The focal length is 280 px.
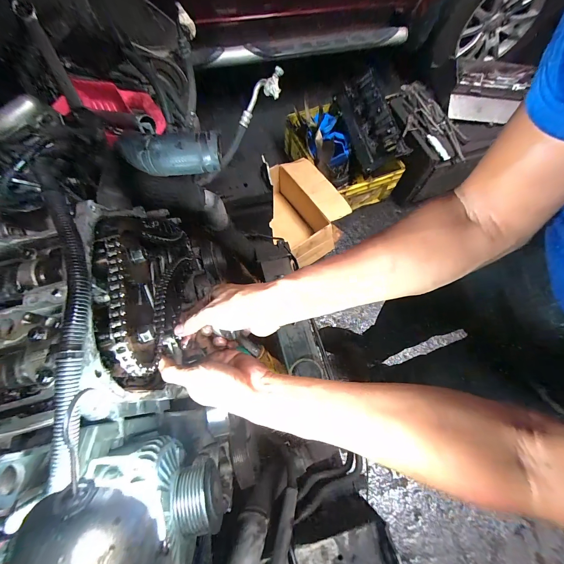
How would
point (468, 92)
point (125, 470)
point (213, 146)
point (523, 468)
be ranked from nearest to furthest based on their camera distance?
point (523, 468) < point (125, 470) < point (213, 146) < point (468, 92)

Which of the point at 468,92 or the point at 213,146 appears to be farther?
the point at 468,92

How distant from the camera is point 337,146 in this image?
4.794ft

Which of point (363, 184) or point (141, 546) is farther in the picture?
point (363, 184)

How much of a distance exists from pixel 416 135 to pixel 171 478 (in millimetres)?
1522

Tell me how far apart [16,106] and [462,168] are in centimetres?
158.9

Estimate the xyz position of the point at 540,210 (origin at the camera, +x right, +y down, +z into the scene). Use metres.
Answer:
(0.241, -0.067, 0.259)

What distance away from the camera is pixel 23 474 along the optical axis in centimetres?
22.3

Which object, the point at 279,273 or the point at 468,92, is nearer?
the point at 279,273

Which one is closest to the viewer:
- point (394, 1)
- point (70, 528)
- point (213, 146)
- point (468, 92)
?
point (70, 528)

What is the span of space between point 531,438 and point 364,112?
5.382 feet

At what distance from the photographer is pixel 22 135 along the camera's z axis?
0.364 meters

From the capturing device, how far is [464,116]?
130.8 centimetres

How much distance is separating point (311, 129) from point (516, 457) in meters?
1.497

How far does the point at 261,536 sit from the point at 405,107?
1723 millimetres

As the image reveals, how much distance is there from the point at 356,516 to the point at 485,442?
539 millimetres

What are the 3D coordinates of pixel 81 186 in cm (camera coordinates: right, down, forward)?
(-29.0, -13.8, 40.0)

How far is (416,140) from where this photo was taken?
127.9cm

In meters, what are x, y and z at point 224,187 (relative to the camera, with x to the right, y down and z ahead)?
(-0.172, -0.282, 0.831)

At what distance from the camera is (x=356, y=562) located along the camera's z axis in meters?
0.519

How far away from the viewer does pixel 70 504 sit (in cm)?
15.0

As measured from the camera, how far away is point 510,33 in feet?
5.984

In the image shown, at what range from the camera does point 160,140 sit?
31.6cm
